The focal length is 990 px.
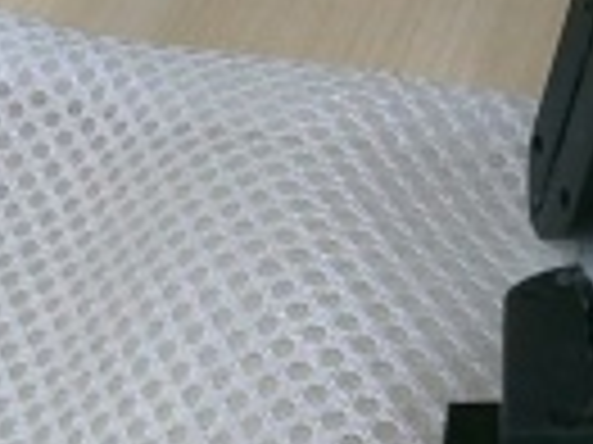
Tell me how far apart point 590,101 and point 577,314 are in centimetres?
3.7

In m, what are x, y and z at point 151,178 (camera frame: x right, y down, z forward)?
(-0.021, -0.006, 0.158)

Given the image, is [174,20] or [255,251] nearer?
[255,251]

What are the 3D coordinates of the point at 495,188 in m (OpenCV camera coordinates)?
(0.028, -0.005, 0.139)

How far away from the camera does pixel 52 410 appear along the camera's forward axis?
0.465 feet

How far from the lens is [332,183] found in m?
0.146

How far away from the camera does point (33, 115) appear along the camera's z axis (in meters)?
0.171

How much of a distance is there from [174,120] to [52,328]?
0.037 meters

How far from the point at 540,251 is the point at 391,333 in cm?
2.3

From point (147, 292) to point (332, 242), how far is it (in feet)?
0.089

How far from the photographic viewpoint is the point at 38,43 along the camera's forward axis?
0.179 meters

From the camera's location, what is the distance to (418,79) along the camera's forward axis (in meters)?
0.153

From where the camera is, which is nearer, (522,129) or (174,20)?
(522,129)

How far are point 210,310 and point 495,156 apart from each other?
46mm

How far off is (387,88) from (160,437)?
0.061 meters

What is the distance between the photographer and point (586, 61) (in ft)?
0.373

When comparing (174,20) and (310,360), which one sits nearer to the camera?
(310,360)

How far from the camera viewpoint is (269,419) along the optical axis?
0.130 m

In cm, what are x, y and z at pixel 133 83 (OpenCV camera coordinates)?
(-2.5, -2.2, 17.0)

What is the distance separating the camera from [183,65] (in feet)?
0.554

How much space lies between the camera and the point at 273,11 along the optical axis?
0.586 ft
